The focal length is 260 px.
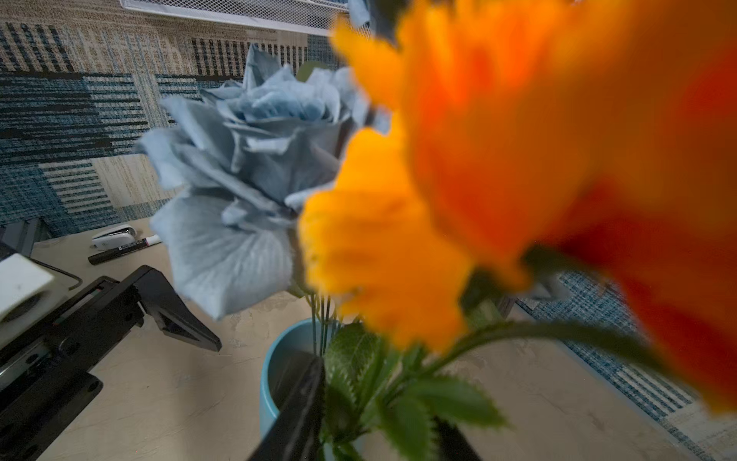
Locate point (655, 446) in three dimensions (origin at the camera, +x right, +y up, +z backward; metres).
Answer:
(0.408, -0.287, -0.363)

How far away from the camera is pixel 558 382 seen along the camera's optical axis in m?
0.41

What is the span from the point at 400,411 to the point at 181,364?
40.1 cm

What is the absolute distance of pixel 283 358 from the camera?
0.19m

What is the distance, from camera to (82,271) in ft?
1.45

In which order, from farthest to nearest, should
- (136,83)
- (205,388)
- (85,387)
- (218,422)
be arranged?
(136,83)
(205,388)
(218,422)
(85,387)

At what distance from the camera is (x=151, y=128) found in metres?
0.54

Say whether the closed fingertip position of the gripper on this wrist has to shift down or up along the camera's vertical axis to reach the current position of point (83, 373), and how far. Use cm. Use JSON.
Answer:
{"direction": "down", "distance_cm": 5.6}

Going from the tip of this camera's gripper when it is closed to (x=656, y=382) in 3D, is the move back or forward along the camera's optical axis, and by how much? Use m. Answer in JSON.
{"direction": "forward", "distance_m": 0.306}

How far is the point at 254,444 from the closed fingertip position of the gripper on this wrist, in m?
0.31

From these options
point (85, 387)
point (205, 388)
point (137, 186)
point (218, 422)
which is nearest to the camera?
point (85, 387)

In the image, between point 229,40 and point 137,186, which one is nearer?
point 229,40

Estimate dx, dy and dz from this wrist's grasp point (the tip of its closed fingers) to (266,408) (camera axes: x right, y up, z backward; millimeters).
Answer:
(-53, -44, -50)

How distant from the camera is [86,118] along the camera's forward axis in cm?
48.2

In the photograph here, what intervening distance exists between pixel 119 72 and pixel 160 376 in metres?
0.50

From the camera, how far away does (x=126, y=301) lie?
21.2 cm

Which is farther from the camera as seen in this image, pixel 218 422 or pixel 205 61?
pixel 205 61

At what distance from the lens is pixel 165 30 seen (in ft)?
1.57

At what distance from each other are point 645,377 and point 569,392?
126 millimetres

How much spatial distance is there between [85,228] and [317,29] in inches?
25.99

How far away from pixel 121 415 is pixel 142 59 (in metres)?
0.55

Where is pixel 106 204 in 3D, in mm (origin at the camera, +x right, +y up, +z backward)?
(-569, 48, -570)

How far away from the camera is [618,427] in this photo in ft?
1.23

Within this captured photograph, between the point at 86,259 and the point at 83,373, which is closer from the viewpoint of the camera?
the point at 83,373

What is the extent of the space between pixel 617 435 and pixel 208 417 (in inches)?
21.74

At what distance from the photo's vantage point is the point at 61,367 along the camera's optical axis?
0.597 feet

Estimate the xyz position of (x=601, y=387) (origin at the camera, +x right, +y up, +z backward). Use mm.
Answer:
(381, -240, -416)
